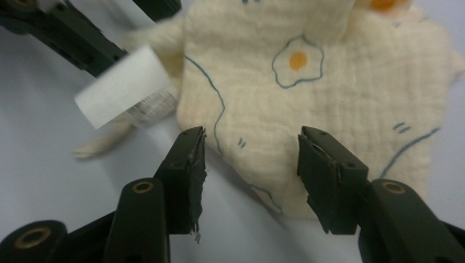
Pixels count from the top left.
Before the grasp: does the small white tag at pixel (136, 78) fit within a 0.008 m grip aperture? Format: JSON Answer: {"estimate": false}
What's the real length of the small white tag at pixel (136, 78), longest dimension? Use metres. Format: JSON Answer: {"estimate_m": 0.044}
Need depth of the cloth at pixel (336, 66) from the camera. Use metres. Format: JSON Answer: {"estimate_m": 0.120}
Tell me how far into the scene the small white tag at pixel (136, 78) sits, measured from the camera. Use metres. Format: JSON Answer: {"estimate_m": 0.115}
